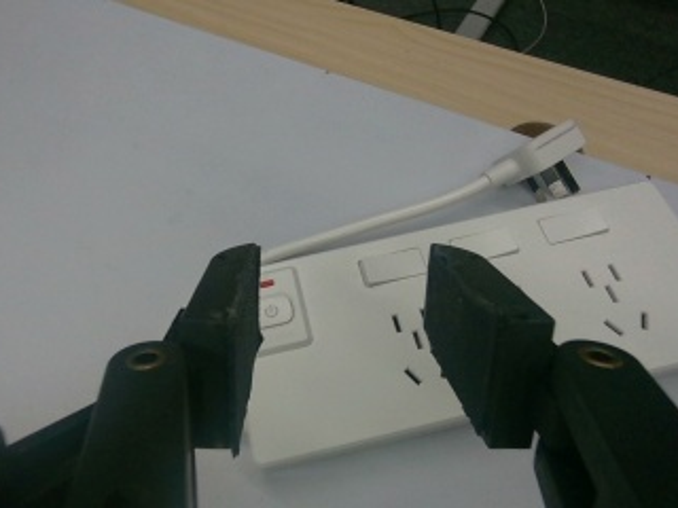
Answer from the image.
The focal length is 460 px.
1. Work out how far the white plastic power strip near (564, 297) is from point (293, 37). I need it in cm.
about 26.9 cm
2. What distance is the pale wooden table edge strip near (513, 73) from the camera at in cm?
about 33.8 cm
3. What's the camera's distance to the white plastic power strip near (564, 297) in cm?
about 20.7 cm
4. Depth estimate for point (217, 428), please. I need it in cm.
about 7.5 cm
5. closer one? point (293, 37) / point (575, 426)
point (575, 426)
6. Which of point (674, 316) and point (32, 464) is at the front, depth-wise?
point (32, 464)
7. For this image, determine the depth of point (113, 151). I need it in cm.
about 27.8 cm
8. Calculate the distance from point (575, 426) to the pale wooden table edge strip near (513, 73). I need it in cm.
about 32.7 cm
